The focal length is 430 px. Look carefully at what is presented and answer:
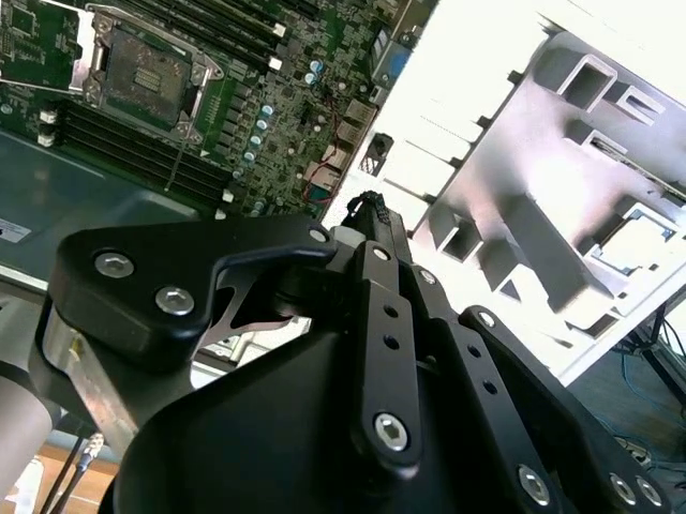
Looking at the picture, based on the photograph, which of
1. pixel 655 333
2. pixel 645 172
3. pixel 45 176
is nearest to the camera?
pixel 45 176

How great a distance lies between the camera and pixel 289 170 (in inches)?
14.07

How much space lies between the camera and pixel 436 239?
1.226ft

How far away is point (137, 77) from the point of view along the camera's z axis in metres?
0.32

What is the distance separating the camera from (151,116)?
0.34m

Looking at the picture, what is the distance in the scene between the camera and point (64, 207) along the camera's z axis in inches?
12.19

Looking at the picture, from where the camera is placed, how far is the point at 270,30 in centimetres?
30.0

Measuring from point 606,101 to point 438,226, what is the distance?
0.522 ft

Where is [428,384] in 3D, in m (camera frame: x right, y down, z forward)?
(0.019, 0.029, 0.092)

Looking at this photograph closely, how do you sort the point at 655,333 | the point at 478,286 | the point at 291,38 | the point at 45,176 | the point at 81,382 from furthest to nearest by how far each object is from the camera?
the point at 655,333 > the point at 478,286 > the point at 45,176 > the point at 291,38 > the point at 81,382

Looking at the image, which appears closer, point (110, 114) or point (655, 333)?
point (110, 114)

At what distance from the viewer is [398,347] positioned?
87mm

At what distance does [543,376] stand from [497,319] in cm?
2.3

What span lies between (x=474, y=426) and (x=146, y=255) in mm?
70

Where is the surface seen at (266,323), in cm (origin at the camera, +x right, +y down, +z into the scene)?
(-1.9, 1.8, 11.0)

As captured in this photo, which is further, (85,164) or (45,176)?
(85,164)

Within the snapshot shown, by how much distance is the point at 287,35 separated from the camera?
0.974ft

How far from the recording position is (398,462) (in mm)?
62

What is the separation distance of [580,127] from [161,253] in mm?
353

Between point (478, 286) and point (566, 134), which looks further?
point (478, 286)

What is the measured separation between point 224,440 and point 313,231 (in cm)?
6.9

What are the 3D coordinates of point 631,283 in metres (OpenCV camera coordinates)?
(0.296, 0.030, 0.428)
